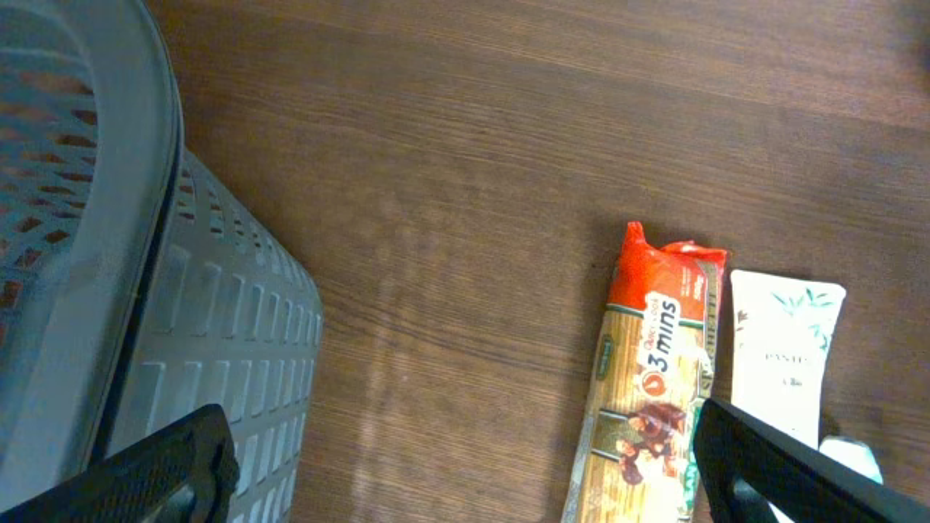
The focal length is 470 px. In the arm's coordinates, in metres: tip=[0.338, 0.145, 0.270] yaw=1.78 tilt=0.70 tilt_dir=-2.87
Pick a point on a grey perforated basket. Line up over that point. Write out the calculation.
Grey perforated basket: pixel (105, 350)
Spot straight below the gripper: (484, 392)
Gap right in the picture: about -0.067 m
Gap up in the picture: about 0.014 m
Picture right, in the arm's axes = (cos(yaw), sin(yaw)) = (cos(1.78), sin(1.78)) = (-0.208, 0.978)
Picture up, in the arm's axes = (-sin(yaw), cos(yaw)) = (-0.978, -0.208)
Move = gap right * picture right + gap up * picture up = -0.067 * (-0.208, 0.978) + 0.014 * (-0.978, -0.208) = (0.000, -0.068) m
Target = tip + move = (0.338, 0.145) + (0.000, -0.068) = (0.338, 0.077) m
Length of the move = sqrt(0.000^2 + (-0.068)^2) = 0.068 m
Lined up before the move (within 0.02 m)? 0.068 >= 0.02, so no
